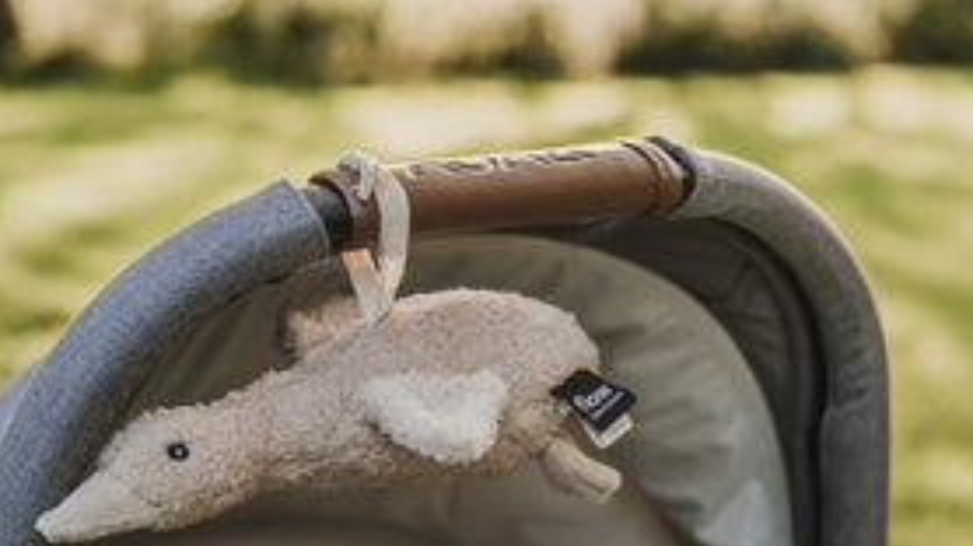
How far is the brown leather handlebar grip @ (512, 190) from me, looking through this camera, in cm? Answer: Approximately 110.8cm.
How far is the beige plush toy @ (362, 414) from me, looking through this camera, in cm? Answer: Approximately 111.5cm.
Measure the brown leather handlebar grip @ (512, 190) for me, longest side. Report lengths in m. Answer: Approximately 0.144m.
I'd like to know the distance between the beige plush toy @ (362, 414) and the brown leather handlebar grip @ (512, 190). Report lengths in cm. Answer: Approximately 10.3cm.
